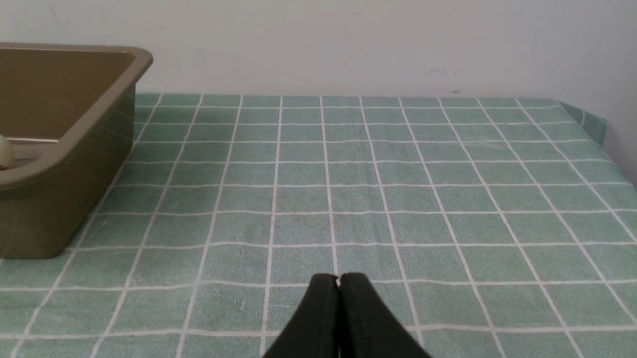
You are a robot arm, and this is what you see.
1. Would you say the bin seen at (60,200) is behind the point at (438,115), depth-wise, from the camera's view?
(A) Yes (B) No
B
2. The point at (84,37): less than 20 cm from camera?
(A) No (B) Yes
A
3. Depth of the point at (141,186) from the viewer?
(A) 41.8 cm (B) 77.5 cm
A
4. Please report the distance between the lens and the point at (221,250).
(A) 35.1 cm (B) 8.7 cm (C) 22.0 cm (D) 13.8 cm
A
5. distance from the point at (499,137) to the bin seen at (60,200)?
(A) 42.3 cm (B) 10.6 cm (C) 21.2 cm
A
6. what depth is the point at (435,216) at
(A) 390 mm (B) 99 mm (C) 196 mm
A
